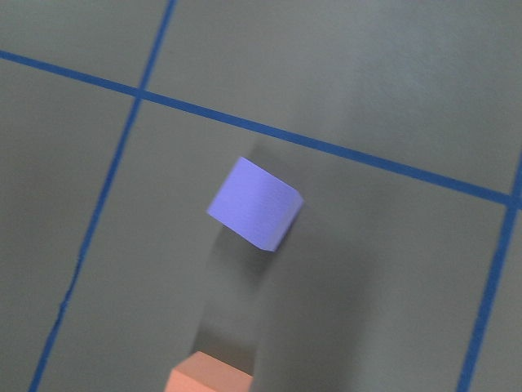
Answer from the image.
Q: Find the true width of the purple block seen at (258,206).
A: That'd be about 7.6 cm.
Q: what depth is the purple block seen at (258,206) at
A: That's 33.4 cm.
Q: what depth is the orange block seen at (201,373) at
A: It's about 33.8 cm away.
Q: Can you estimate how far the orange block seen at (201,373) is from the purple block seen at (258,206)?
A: Close to 15.9 cm.
